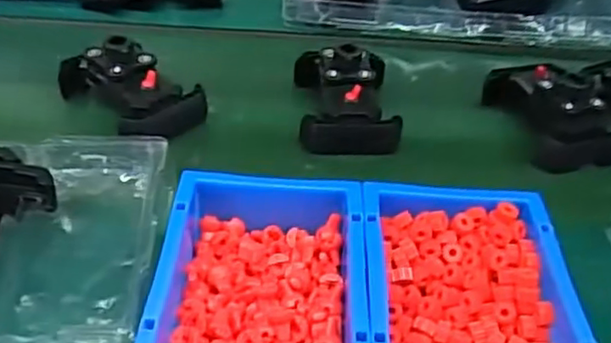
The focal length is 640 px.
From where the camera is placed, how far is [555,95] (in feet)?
1.977

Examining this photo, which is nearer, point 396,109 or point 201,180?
point 201,180

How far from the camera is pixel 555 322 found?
37.1cm

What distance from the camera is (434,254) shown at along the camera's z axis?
0.414 metres

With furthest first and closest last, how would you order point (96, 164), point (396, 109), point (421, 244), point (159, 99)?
point (396, 109)
point (159, 99)
point (96, 164)
point (421, 244)

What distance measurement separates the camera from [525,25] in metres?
0.772

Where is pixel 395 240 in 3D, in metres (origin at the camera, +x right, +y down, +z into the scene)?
(0.058, 0.045, 0.413)

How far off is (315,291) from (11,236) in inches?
9.33

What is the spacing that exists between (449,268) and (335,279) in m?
0.074

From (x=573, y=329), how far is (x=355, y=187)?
0.516 feet

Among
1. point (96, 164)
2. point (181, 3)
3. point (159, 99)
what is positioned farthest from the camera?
point (181, 3)

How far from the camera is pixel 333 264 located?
41.4cm

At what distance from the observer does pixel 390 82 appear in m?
0.692

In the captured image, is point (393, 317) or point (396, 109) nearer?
point (393, 317)

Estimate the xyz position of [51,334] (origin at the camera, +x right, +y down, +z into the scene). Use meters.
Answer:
(-0.164, 0.105, 0.411)

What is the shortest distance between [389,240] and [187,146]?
9.77 inches

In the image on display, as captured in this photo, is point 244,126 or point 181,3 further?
point 181,3

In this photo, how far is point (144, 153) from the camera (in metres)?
0.523

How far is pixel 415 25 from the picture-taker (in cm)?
77.6

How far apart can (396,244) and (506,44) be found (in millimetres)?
452

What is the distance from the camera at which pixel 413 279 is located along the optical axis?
0.404m

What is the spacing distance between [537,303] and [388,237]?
0.098 meters

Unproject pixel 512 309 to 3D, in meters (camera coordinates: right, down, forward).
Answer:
(0.124, 0.083, 0.383)
